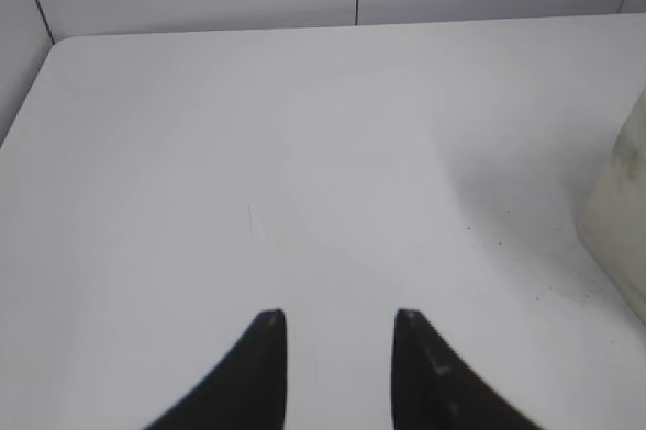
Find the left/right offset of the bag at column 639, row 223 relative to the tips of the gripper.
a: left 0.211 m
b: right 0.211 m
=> b
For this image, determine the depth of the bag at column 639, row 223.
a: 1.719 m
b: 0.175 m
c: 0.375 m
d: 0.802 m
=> c
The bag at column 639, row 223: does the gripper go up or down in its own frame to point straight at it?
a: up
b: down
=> b
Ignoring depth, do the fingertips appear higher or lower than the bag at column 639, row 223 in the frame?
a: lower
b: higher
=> a
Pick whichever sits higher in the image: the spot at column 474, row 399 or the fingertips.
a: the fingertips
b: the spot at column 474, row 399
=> a
